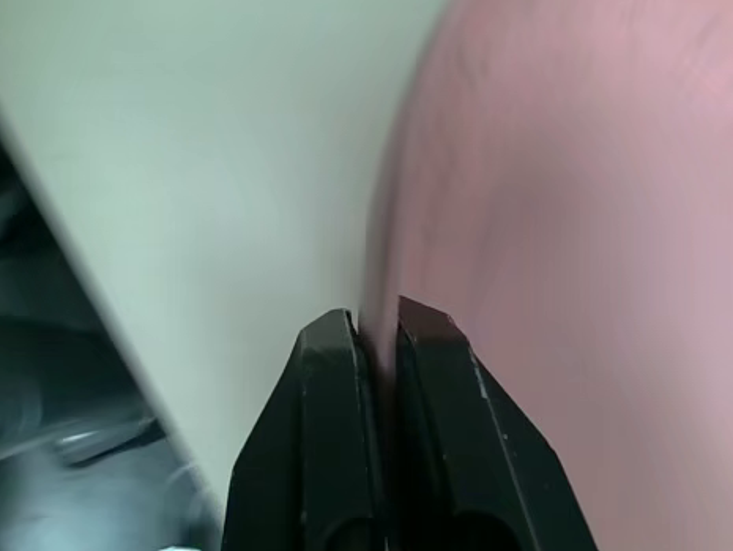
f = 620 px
Judging by eye, pixel (70,70) is 15.6 cm from the camera.
Of pixel (238,477) and pixel (620,46), the one nearer the lens is pixel (238,477).
Along the camera's viewing axis, pixel (587,59) is 14.6 cm out.
The estimated depth of pixel (677,101) from the camera is 16.2 cm.
Pixel (186,357) lies at a distance from pixel (587,59) of about 11.6 cm.
